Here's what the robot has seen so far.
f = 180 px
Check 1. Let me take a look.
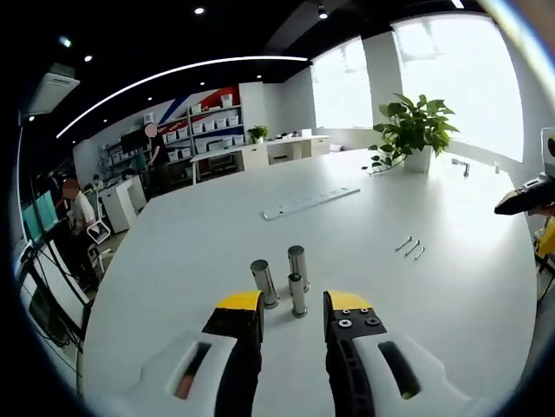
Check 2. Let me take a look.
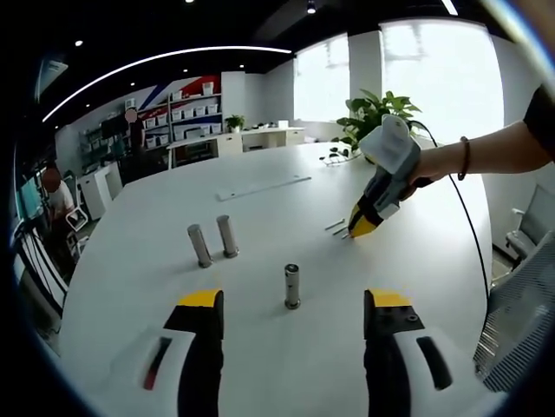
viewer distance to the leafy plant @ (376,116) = 0.65 m.
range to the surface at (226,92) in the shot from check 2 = 4.29 m.
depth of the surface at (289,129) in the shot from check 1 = 5.37 m.
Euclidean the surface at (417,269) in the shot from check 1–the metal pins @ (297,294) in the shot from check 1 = 0.19 m.
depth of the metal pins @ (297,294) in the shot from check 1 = 0.17 m.
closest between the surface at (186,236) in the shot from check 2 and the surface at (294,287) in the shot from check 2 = The surface at (294,287) in the shot from check 2.
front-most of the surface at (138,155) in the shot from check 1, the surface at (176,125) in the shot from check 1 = The surface at (138,155) in the shot from check 1.
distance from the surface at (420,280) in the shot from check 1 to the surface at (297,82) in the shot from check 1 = 5.50 m.
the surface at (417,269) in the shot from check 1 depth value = 0.22 m.
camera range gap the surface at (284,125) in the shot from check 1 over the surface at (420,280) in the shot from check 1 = 5.17 m.
